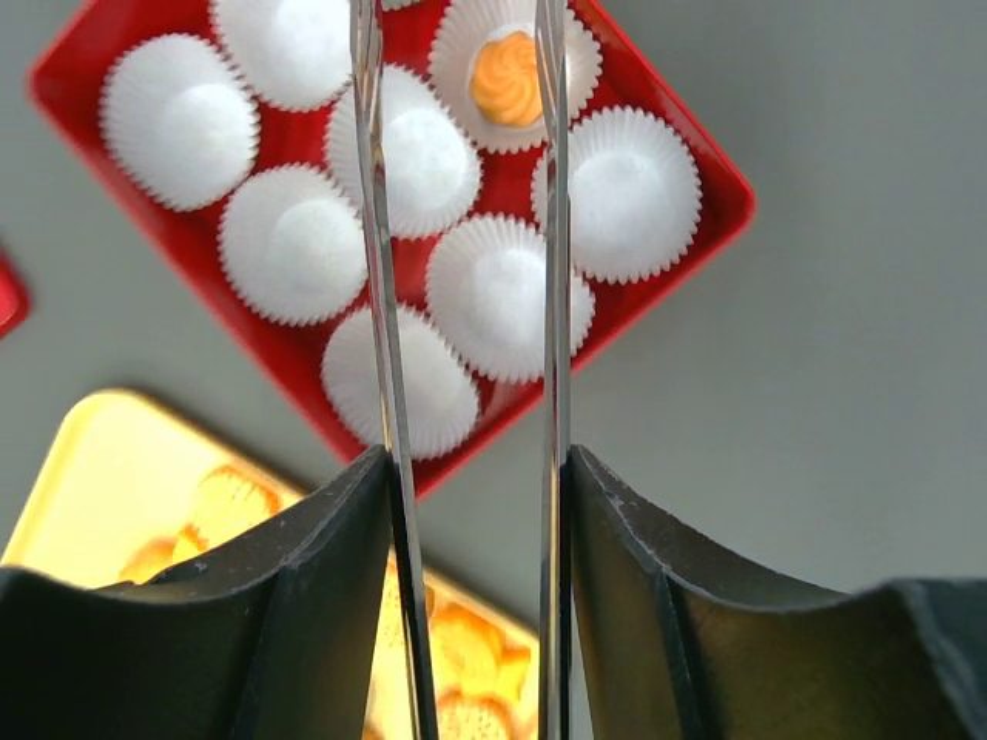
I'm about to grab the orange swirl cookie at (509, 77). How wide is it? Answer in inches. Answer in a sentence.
The orange swirl cookie at (509, 77) is roughly 1 in across.

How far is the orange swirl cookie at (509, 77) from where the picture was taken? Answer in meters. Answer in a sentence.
Measured from the camera, the orange swirl cookie at (509, 77) is 0.27 m away.

